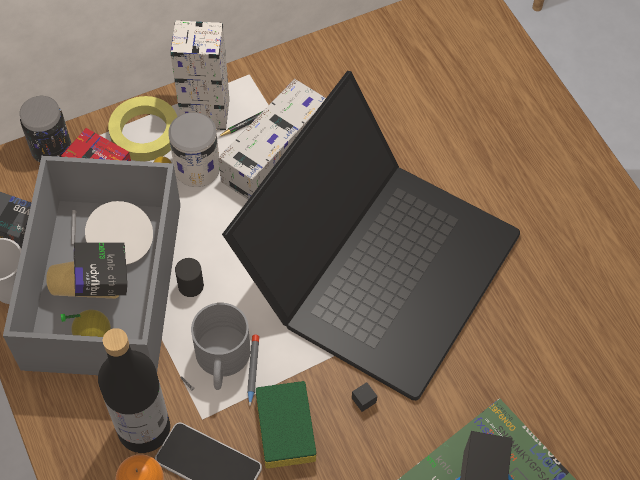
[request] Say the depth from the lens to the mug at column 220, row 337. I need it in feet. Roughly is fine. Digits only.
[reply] 6
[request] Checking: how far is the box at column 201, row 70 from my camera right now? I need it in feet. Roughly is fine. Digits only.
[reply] 6
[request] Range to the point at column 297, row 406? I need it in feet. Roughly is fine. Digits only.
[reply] 5
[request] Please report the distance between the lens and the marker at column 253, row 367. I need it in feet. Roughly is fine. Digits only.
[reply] 6
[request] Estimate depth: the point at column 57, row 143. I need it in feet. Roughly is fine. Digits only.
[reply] 6
